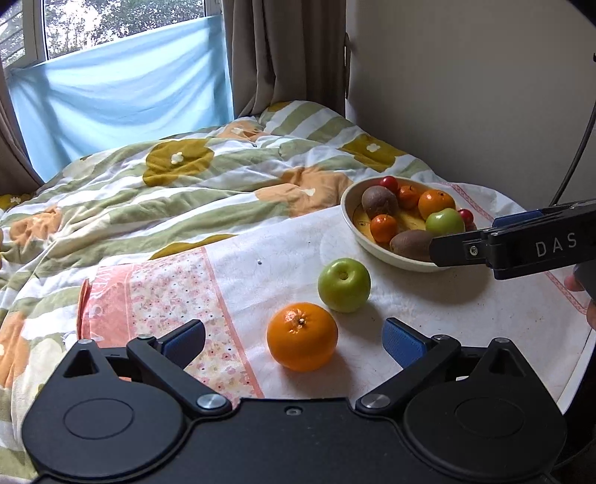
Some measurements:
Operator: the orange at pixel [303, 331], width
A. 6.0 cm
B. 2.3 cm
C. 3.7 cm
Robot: A. 6.0 cm
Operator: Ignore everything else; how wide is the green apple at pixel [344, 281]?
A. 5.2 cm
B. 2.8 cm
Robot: A. 5.2 cm
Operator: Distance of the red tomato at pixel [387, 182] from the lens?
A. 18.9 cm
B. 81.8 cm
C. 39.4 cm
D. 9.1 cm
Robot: C. 39.4 cm
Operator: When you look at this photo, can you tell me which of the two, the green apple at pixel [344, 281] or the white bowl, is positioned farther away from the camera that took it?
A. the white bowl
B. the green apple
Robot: A. the white bowl
